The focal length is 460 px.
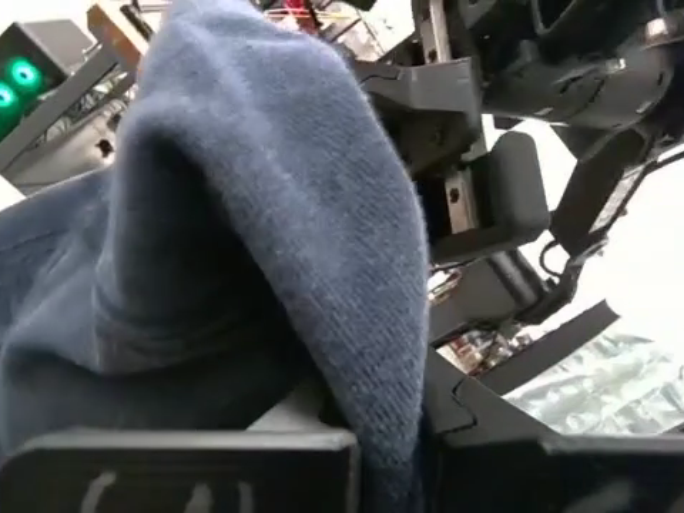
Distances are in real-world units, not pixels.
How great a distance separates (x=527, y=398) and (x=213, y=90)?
106.87 inches

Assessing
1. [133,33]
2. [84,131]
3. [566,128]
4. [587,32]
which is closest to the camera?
[587,32]

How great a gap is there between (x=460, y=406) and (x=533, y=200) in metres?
0.12

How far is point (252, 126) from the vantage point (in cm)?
8.1

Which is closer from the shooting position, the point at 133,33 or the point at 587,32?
the point at 587,32

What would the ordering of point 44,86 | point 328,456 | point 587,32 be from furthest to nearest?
point 44,86
point 587,32
point 328,456

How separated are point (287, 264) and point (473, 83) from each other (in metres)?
0.13

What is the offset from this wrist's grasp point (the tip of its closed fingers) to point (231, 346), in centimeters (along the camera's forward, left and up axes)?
(1.0, 3.7, -0.3)

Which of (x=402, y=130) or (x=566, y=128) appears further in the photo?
(x=566, y=128)

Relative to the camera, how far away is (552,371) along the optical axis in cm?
256.4

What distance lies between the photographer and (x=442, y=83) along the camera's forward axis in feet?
0.55

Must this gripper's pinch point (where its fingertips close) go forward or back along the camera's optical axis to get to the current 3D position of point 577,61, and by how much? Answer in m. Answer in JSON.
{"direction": "forward", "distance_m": 0.072}

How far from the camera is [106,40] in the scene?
1.20 metres

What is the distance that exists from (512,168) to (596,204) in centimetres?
23.9

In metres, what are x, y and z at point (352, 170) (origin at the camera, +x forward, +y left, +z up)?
(0.079, -0.002, 0.015)

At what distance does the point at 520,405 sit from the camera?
8.049 feet

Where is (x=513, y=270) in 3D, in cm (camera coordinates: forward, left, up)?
(56.3, -20.8, -1.7)

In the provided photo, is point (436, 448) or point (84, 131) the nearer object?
point (436, 448)

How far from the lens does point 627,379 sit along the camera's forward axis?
232.1 cm

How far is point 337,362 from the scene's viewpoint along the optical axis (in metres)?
0.07

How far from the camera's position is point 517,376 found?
2.72 m

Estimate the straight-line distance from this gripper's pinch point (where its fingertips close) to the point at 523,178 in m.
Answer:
0.10

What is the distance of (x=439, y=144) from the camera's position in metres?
0.17

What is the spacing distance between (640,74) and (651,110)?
0.118 feet

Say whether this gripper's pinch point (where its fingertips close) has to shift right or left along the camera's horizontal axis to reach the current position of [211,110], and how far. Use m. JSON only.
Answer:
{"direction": "left", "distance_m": 0.032}

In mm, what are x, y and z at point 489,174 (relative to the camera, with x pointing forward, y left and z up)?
(171, -54, 30)
